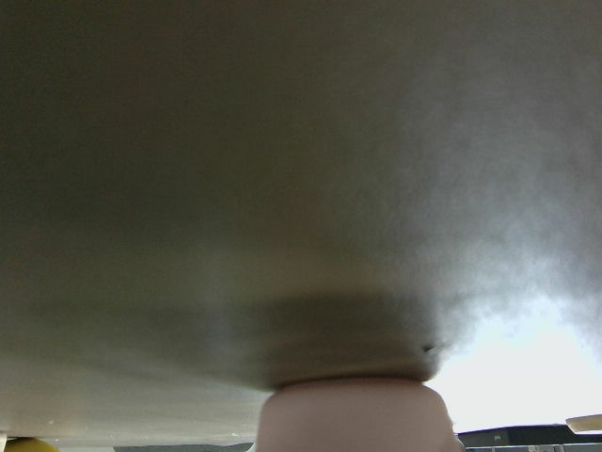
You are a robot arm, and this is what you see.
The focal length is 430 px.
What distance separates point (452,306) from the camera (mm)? 62
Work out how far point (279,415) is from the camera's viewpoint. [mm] 120
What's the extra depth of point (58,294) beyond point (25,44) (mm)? 31
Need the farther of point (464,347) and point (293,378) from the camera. point (293,378)
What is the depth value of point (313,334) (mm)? 74
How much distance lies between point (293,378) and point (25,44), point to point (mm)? 108
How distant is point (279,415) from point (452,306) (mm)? 76
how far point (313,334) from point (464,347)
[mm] 35
